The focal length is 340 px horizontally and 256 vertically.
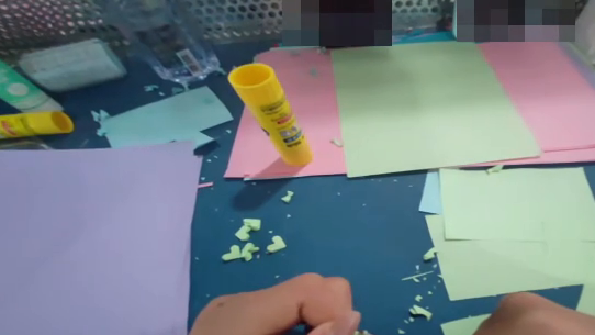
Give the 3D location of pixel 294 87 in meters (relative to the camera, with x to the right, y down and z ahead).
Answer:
(0.001, -0.099, 0.356)

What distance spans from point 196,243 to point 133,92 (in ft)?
0.789

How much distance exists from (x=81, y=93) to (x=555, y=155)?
44.5 cm

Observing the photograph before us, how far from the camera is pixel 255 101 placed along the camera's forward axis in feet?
0.703

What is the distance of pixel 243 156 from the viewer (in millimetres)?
302

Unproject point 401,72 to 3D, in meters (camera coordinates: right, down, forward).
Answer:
(0.100, -0.119, 0.337)

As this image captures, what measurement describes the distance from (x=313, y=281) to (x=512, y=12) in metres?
0.357

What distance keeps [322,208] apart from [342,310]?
0.463 feet

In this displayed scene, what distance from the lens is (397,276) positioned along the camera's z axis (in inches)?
7.70

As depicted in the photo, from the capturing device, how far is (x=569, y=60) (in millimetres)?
301

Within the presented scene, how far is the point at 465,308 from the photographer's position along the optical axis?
0.558 feet

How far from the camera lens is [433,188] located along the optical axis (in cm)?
23.8

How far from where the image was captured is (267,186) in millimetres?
276

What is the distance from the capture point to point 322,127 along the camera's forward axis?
30.4cm

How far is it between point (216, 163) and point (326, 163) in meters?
0.091

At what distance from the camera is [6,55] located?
0.416m

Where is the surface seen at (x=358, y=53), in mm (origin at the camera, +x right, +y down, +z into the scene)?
(65, -150, 372)
